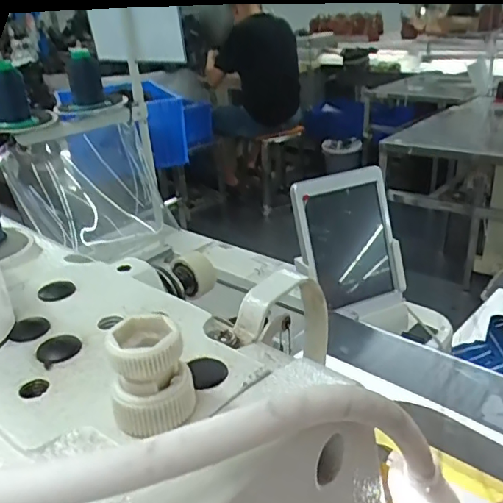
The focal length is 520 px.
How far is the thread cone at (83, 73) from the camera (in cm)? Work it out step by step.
Endpoints: (79, 48), (90, 106)
Actual size ≈ 10.2 cm
Apparent size = √((90 − 79)² + (106 − 48)²) = 59 px
Depth = focal length × actual size ÷ apparent size = 520 × 10.2 ÷ 59 = 89.9 cm
